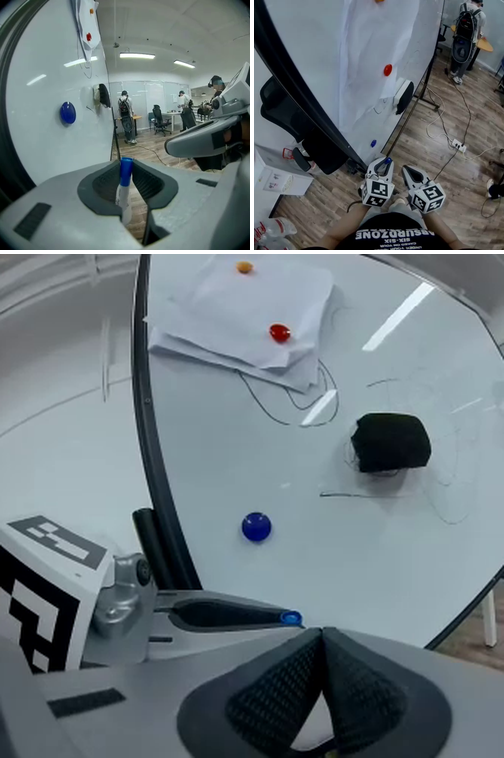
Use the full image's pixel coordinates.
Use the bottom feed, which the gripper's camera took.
The camera is separated from the blue cap @ column 290, row 617 by 15.0 cm.
The distance between the lens and pixel column 503, row 363 is 43.5 cm.
In camera coordinates, pixel column 498, row 638 has a depth of 64.6 cm.
Between pixel column 210, row 382 and pixel column 215, row 594, the more distant from the lens is pixel column 210, row 382.
The camera is separated from pixel column 284, row 357 by 26.5 cm.
As the crow flies, pixel column 355, row 546 to pixel column 284, row 357 is 25.9 cm.
The z-distance from the camera to pixel column 392, row 541 is 25.2 cm.
